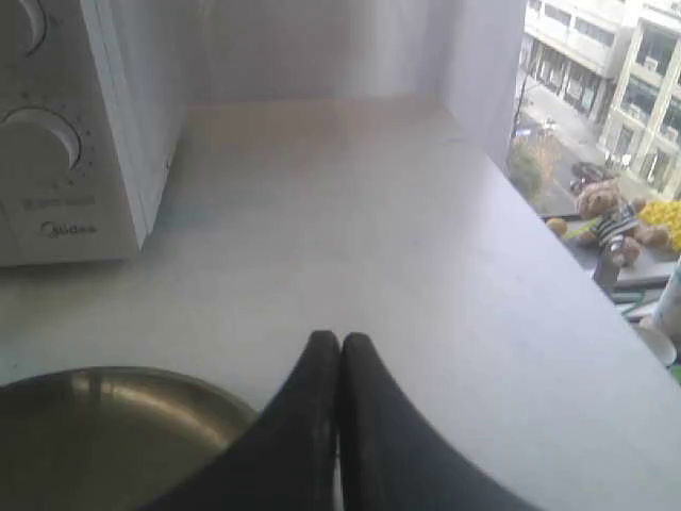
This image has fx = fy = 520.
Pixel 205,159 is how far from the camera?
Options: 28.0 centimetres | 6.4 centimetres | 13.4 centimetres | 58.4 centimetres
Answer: 58.4 centimetres
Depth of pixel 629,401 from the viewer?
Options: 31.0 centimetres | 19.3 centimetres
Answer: 31.0 centimetres
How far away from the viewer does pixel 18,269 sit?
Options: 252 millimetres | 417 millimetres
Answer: 417 millimetres
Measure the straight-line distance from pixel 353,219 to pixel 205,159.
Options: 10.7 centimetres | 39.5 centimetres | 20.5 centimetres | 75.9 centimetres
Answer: 20.5 centimetres
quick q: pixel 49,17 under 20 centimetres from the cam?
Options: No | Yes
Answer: No
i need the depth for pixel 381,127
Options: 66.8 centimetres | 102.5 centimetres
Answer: 66.8 centimetres
